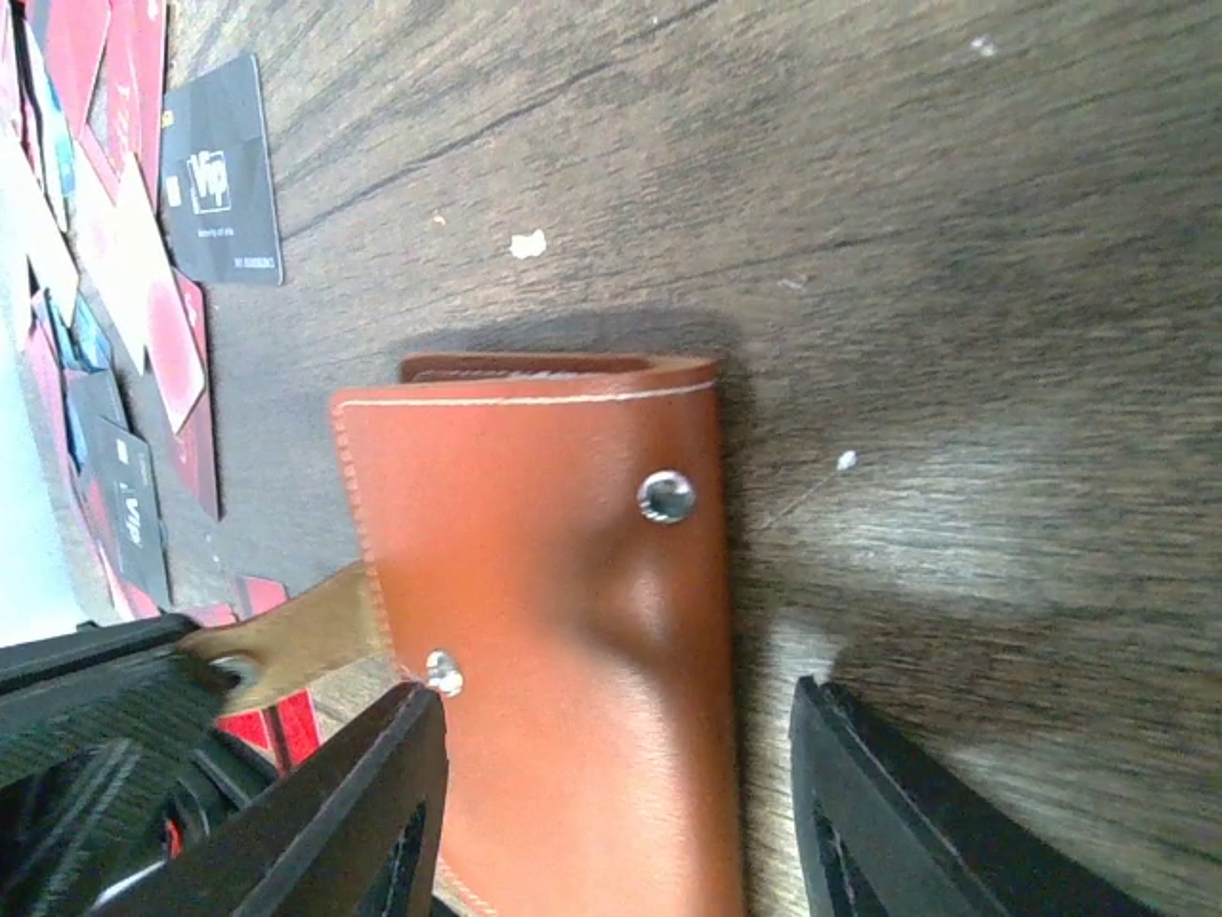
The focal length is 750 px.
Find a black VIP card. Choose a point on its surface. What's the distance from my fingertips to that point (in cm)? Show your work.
Where the fingertips would meet: pixel (619, 727), depth ≈ 9.5 cm
Black VIP card: pixel (218, 201), depth ≈ 20.7 cm
Forward = object depth - fingertip depth = 20.7 - 9.5 = 11.2 cm
Right of the fingertips ≈ -11.0 cm
Down from the fingertips ≈ -10.6 cm
Straight-line distance = √(forward² + right² + down²) = √(11.2² + (-11.0)² + (-10.6)²) = 18.9 cm
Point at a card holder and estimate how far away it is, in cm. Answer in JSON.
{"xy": [537, 491], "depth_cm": 10.1}
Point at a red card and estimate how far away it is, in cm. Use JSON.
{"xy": [193, 453], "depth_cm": 27.1}
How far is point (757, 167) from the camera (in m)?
0.087
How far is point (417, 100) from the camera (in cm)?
13.2
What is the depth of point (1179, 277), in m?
0.061
